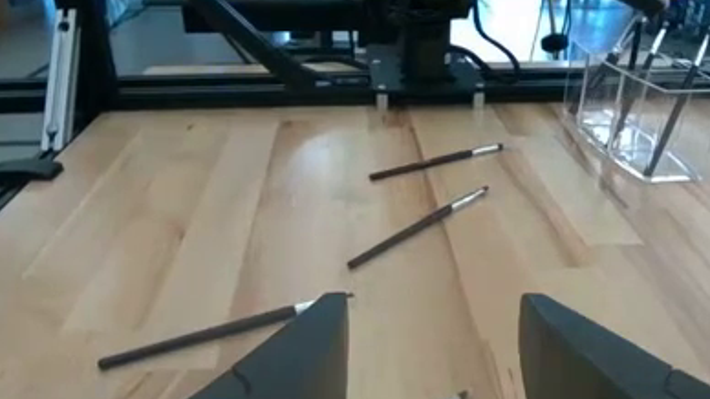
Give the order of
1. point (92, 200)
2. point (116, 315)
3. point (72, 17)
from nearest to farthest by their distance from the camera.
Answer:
point (116, 315) → point (92, 200) → point (72, 17)

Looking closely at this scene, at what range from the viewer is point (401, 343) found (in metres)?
0.319

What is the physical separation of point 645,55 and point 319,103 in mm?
335

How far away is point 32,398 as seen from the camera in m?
0.291

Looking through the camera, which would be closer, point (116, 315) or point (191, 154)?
point (116, 315)

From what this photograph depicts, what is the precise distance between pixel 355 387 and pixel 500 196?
9.16 inches

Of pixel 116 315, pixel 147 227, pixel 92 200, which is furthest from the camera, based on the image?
pixel 92 200

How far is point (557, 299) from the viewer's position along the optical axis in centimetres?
35.1

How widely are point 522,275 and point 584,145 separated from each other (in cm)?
24.0

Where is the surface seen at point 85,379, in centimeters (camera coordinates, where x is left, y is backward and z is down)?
(13.5, -30.1, 9.1)

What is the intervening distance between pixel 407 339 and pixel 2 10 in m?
4.962

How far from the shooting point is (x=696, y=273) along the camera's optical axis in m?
0.372

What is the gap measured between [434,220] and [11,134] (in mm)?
506

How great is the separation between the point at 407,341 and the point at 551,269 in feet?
0.391

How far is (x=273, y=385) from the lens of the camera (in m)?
0.069

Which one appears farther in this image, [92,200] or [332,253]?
[92,200]

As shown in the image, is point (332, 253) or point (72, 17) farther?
point (72, 17)

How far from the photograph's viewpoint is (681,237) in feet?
1.349

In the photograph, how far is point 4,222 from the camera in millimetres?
449

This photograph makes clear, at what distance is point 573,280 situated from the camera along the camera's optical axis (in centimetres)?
36.6

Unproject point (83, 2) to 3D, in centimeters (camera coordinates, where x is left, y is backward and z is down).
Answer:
(27.2, -61.6, -19.7)

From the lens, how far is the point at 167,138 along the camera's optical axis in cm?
59.5

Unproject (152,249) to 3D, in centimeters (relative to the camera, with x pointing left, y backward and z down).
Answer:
(13.7, -41.0, 3.5)
